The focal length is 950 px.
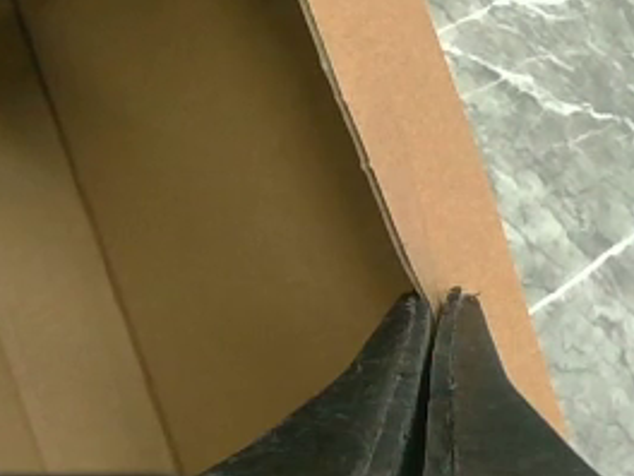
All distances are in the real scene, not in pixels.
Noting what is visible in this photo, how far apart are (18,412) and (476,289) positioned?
13.2 centimetres

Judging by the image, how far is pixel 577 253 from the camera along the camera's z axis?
35.1 cm

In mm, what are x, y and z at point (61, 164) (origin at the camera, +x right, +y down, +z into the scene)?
(-63, -19, 249)

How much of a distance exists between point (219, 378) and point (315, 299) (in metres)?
0.04

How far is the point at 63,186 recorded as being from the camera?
248 millimetres

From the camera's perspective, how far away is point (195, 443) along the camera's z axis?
0.24 meters

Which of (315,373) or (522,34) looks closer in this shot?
(315,373)

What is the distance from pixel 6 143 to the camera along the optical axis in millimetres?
244

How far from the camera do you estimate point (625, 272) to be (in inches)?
14.33

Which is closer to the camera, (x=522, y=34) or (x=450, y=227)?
(x=450, y=227)

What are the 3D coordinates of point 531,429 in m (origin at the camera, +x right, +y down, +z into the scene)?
(0.021, 0.018, 0.090)

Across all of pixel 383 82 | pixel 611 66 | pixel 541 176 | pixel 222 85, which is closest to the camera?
pixel 383 82

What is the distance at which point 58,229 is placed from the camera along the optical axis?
247mm

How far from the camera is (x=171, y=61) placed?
206 millimetres

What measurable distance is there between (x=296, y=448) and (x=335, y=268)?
103 millimetres

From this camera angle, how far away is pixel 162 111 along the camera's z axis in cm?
21.5

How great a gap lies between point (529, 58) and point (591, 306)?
98 mm

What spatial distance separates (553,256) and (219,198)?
0.17m

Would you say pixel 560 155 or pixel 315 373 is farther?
pixel 560 155

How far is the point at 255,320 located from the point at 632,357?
20.1cm

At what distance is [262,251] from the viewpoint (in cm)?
20.5

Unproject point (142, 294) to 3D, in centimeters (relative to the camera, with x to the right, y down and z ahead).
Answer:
(-4.2, 1.4, 24.2)

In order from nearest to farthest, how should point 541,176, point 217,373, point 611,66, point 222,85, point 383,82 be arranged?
point 383,82 < point 222,85 < point 217,373 < point 541,176 < point 611,66
